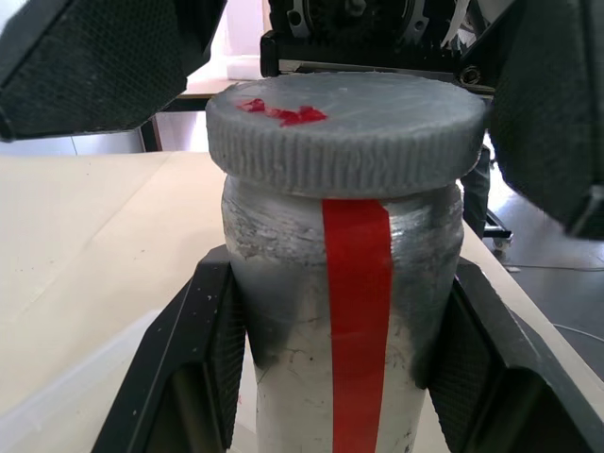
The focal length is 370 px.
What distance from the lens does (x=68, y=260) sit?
30.9 cm

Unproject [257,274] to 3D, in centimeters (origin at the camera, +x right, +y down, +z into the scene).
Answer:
(-0.8, 0.8, 6.5)

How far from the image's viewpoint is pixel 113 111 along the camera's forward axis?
65 mm

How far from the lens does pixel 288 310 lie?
6.4cm

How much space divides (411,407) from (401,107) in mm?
60

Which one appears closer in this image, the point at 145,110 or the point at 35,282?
the point at 145,110

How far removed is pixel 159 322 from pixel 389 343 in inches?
1.58

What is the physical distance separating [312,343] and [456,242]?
0.100 ft

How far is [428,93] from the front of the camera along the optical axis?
2.66 inches

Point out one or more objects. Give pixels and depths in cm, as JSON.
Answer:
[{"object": "silvery-grey jar", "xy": [284, 284], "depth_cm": 6.2}]

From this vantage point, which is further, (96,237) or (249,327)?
(96,237)

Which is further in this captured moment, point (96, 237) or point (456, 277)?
point (96, 237)

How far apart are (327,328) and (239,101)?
0.042 meters

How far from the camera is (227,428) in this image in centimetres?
6.9

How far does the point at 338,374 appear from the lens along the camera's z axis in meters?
0.068

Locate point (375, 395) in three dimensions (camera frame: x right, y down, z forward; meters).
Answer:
(0.014, 0.032, 0.071)

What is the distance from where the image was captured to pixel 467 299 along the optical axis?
0.219 feet

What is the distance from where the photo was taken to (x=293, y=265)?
6.0 centimetres
